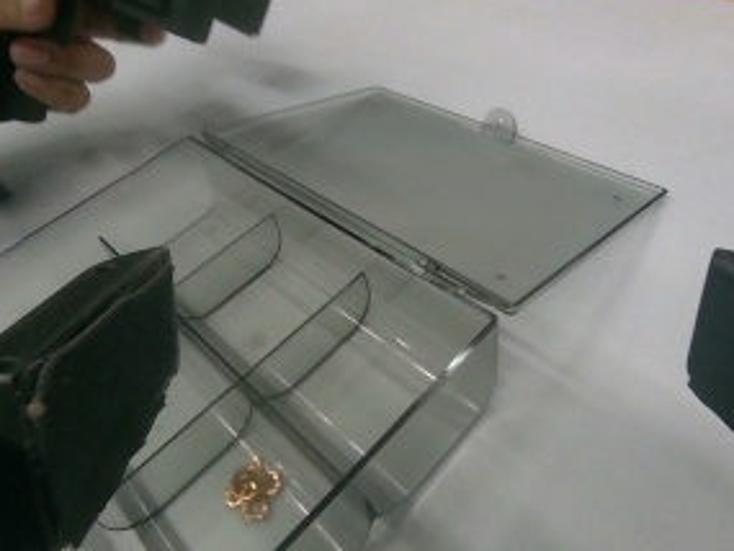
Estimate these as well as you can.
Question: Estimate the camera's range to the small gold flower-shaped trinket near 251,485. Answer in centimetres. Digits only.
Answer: 18.6

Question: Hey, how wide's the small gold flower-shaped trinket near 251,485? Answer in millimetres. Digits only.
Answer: 15

